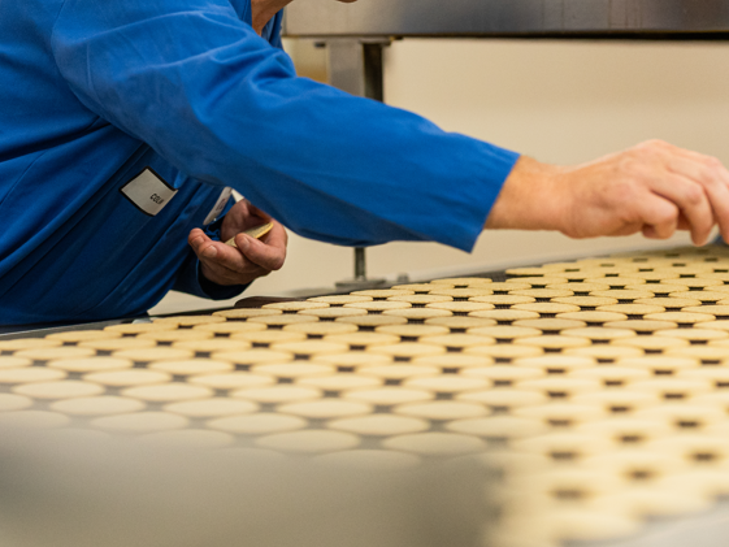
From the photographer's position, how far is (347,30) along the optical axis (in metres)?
1.96

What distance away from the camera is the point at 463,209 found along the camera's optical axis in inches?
46.0

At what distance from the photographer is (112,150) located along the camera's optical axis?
1557 mm

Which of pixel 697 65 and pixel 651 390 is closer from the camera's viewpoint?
pixel 651 390

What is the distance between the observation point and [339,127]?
46.2 inches

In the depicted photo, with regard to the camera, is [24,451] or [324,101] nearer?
[24,451]

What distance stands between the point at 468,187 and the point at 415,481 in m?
0.48

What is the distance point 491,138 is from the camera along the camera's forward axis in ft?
14.6

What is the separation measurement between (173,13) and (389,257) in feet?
9.77

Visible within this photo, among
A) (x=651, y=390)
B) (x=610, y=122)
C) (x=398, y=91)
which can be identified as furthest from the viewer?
(x=610, y=122)

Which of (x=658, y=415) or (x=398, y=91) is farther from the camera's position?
(x=398, y=91)

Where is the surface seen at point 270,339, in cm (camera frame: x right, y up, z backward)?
(-7, -5, -113)

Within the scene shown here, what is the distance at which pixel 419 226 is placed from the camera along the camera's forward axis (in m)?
1.18

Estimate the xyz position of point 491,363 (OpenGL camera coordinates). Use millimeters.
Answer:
(89, -63, -1040)

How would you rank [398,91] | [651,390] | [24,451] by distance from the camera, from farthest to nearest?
[398,91] → [651,390] → [24,451]

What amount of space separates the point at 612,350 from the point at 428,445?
0.34 metres

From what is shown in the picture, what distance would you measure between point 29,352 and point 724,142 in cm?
475

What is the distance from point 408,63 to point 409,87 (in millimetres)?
71

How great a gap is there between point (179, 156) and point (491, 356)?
37 centimetres

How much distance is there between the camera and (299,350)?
3.56ft

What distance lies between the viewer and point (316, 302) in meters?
1.40

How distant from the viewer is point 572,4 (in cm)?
181

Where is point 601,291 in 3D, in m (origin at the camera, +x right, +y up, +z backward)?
(0.23, -0.02, -1.47)
